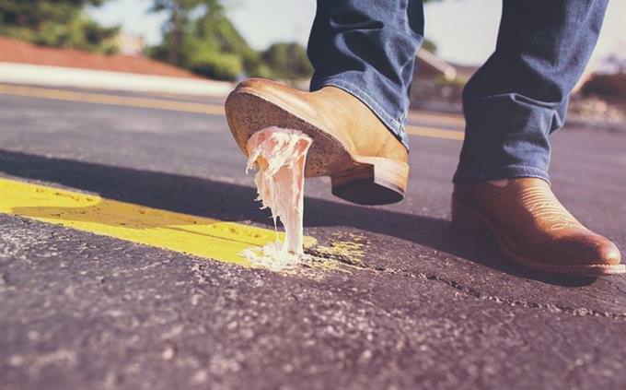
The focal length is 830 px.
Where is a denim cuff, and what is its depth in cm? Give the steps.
Pixel: (369, 103)
Endpoints: (313, 78), (408, 136)
Apparent span = √((408 − 313)² + (136 − 78)²) = 111 px
True span ≈ 15.4 cm
Depth = focal length × true span / apparent span = 830 × 15.4 / 111 = 115.2 cm
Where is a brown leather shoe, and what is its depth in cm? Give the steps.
Pixel: (330, 134)
Endpoints: (237, 88), (406, 180)
Apparent span = √((406 − 237)² + (180 − 88)²) = 192 px
True span ≈ 24.6 cm
Depth = focal length × true span / apparent span = 830 × 24.6 / 192 = 106.3 cm
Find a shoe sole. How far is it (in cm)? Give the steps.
Pixel: (321, 152)
Endpoints: (227, 100), (402, 196)
Apparent span = √((402 − 227)² + (196 − 100)²) = 200 px
True span ≈ 25.4 cm
Depth = focal length × true span / apparent span = 830 × 25.4 / 200 = 105.4 cm
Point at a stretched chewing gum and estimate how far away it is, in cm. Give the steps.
Pixel: (281, 180)
Endpoints: (273, 126), (292, 254)
Apparent span = √((292 − 273)² + (254 − 126)²) = 129 px
True span ≈ 15.8 cm
Depth = focal length × true span / apparent span = 830 × 15.8 / 129 = 101.7 cm
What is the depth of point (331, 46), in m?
1.184
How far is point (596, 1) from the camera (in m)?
1.159
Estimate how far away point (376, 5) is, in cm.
118.1
